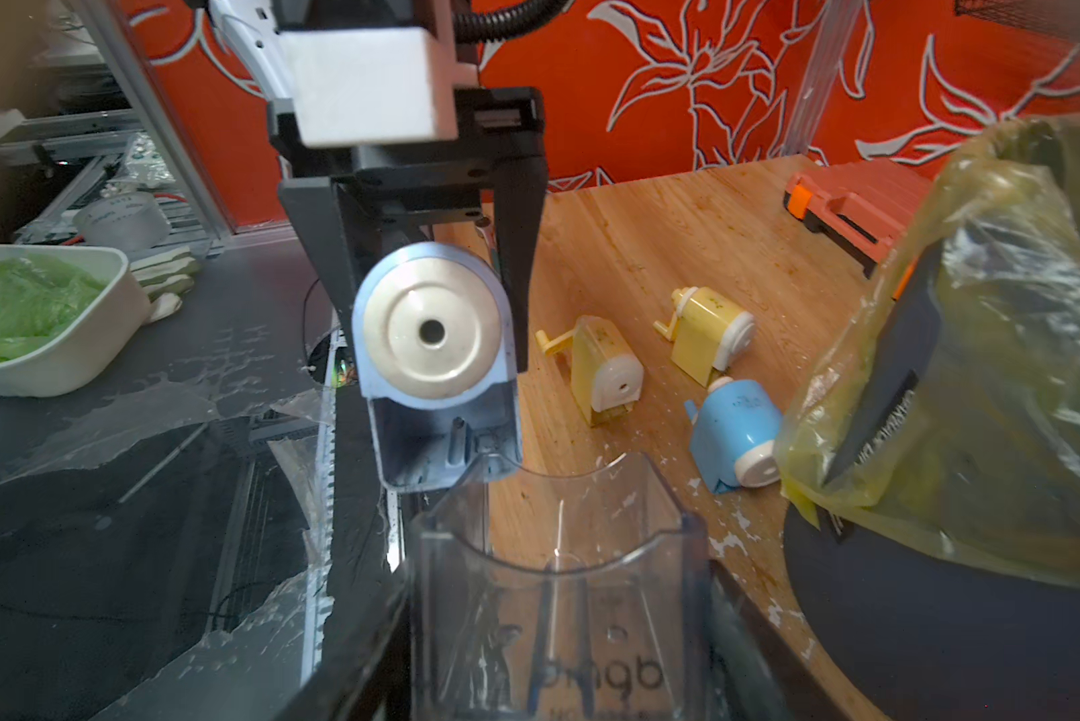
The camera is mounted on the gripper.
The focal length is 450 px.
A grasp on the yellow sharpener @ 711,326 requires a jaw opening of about 2.9 inches.
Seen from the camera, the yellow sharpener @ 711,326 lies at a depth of 17.1 inches.
